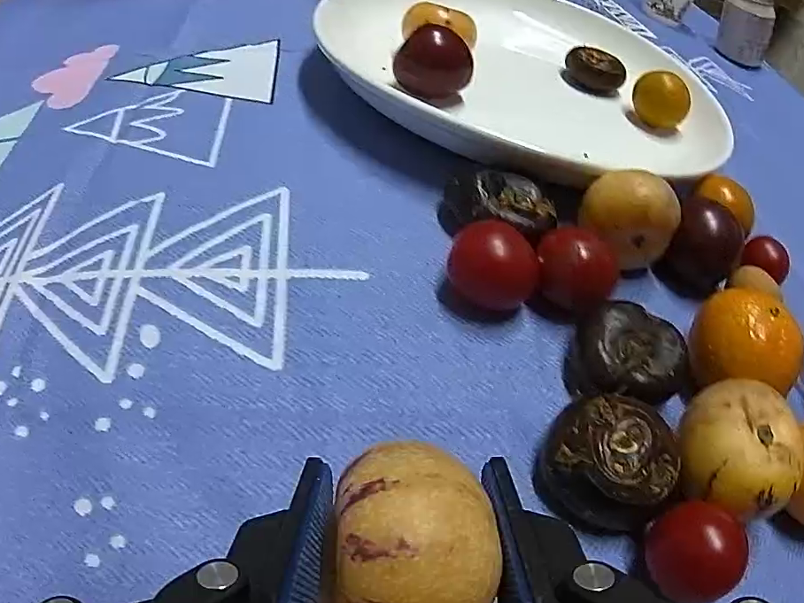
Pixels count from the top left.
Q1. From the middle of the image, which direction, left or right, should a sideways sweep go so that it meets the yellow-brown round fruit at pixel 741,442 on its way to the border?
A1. Right

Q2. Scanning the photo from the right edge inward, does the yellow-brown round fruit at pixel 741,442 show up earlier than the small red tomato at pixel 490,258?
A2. Yes

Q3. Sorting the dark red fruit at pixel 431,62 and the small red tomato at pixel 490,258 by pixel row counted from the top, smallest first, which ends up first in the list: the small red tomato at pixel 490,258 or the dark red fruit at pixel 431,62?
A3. The dark red fruit

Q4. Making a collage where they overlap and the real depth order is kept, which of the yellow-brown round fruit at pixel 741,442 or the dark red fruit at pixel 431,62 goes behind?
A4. The dark red fruit

